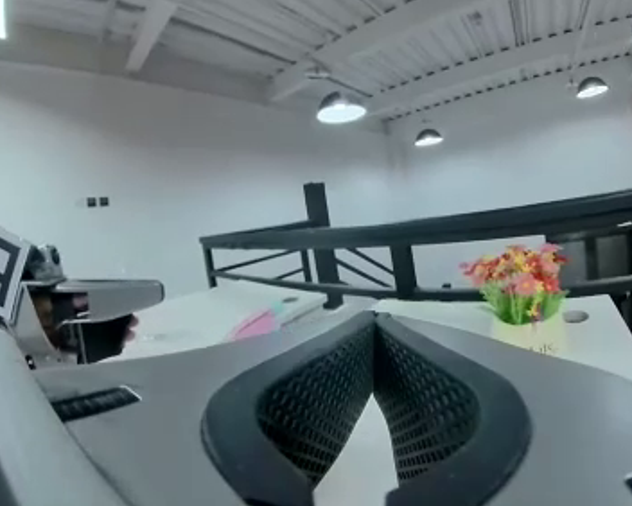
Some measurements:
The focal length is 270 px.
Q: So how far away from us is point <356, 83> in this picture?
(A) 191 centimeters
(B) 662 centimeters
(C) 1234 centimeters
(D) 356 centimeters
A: (D) 356 centimeters
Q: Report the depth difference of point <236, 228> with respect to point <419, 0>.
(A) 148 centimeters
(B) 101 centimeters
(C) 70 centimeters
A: (A) 148 centimeters
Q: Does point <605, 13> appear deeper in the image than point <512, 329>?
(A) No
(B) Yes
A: (B) Yes
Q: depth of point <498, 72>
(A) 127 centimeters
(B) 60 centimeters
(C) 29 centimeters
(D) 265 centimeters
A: (D) 265 centimeters
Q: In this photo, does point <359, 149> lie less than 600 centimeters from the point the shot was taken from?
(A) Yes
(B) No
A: (A) Yes
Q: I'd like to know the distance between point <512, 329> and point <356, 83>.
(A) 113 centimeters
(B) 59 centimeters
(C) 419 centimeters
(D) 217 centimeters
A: (C) 419 centimeters
